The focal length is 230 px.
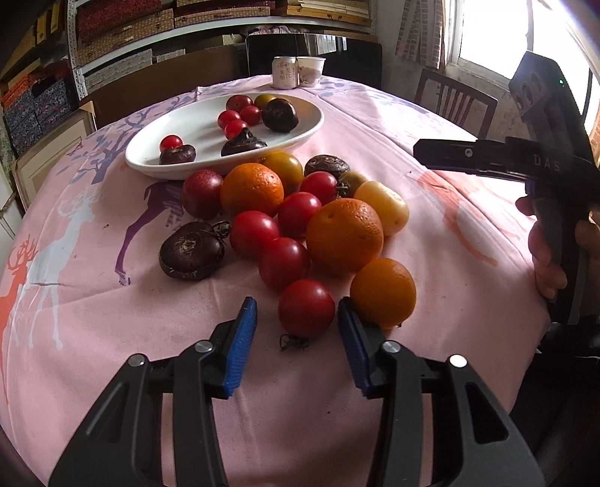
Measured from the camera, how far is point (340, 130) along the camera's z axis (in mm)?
294

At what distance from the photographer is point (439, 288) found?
0.429 feet

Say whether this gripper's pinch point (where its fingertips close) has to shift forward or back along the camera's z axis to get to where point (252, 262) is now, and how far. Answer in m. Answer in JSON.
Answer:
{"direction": "forward", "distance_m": 0.019}

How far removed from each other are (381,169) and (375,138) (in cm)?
8.6

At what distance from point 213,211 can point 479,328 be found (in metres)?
0.20

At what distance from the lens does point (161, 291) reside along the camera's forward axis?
0.438 ft

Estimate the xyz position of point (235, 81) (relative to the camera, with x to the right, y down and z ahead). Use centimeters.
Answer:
(-18.8, -50.9, 56.1)

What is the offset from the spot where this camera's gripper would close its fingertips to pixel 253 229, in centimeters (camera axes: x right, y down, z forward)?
(-2.5, -4.5, 0.5)

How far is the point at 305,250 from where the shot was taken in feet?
0.43

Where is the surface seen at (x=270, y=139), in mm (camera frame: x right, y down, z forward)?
(-32, -130, 257)

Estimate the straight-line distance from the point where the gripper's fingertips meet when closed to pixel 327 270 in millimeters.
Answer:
28

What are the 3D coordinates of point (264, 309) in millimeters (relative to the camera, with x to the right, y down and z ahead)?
(-18, 36, 128)

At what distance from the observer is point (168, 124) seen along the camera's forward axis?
0.918ft

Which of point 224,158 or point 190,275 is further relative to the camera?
point 224,158

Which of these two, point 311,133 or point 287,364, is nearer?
point 287,364

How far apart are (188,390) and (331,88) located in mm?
614

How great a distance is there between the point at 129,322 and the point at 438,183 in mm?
307

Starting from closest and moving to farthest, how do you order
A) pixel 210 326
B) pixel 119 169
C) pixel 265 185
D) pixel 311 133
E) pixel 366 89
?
pixel 210 326, pixel 265 185, pixel 311 133, pixel 119 169, pixel 366 89

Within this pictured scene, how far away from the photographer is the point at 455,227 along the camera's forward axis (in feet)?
0.55

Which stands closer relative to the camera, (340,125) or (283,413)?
(283,413)

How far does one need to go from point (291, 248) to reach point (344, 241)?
0.094 ft

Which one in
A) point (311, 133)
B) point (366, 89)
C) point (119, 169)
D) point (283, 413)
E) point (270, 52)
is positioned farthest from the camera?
point (270, 52)

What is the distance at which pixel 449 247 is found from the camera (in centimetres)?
15.3

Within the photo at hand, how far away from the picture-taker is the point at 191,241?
13.7 cm

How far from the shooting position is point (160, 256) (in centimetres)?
12.9

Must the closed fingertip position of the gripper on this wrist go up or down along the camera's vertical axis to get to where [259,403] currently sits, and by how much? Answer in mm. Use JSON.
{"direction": "down", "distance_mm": 42}

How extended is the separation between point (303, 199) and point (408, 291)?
0.09 metres
